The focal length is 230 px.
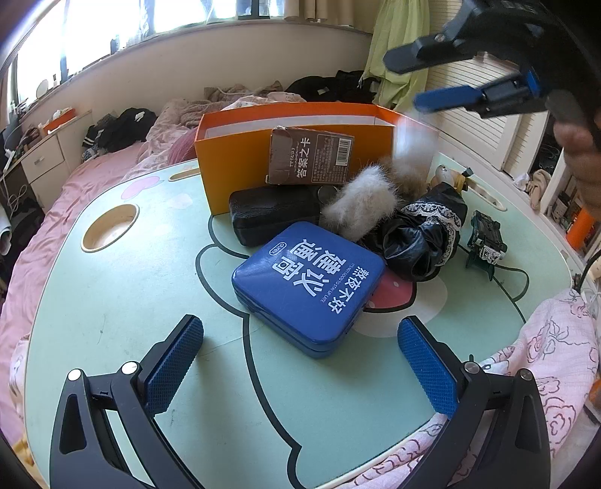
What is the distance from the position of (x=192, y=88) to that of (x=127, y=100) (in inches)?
15.74

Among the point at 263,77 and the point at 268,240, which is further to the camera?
the point at 263,77

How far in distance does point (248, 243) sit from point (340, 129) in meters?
0.125

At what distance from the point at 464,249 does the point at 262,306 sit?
18.7cm

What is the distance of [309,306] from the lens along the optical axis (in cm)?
10.6

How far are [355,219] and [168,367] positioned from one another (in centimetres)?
13.4

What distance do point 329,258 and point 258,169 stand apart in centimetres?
9.6

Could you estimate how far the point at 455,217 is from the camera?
135 millimetres

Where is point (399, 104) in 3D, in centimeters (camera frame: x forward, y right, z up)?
(78.8, 46.9, 66.5)

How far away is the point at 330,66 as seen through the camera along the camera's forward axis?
40.74 inches

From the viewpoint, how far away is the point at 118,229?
184 millimetres

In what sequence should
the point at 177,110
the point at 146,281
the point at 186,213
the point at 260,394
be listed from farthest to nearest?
the point at 177,110 > the point at 186,213 > the point at 146,281 > the point at 260,394

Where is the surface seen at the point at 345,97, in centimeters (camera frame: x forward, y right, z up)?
(110.0, 29.3, 91.5)

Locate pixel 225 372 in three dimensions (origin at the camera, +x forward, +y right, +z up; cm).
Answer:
(10.1, -3.5, -6.0)

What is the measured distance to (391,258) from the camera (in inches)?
5.52

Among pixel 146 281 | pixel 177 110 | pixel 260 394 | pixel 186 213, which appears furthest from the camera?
pixel 177 110

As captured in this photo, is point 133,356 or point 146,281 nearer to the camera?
point 133,356

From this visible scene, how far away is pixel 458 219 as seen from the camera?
0.136m

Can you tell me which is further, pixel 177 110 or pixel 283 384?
pixel 177 110

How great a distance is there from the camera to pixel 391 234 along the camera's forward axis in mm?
148

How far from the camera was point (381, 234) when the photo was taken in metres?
0.150

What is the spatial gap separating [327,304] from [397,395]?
2.46 inches

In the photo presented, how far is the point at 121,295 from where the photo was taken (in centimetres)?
12.7
